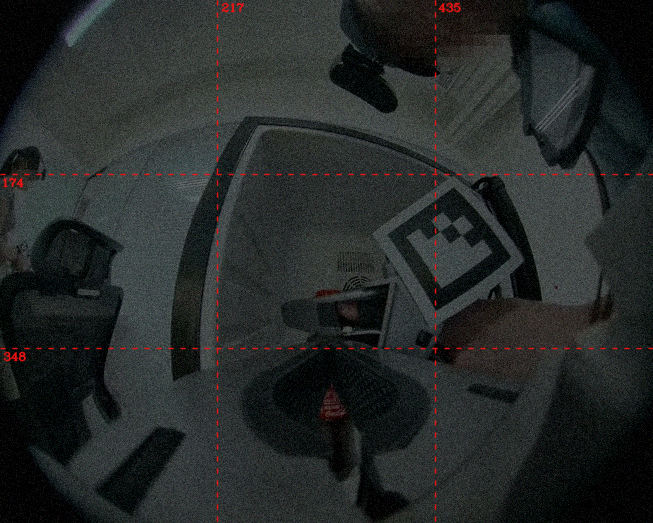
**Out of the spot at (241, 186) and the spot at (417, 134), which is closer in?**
The spot at (241, 186).

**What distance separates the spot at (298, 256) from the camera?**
About 31.0cm.

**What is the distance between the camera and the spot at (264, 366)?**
About 6.4cm.

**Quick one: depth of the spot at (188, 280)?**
About 7.4cm.

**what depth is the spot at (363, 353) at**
About 8.2cm.

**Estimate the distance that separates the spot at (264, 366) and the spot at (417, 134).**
About 200.9cm.

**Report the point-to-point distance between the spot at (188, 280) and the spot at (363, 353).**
About 11.5cm.

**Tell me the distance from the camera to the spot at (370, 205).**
About 25.6cm.

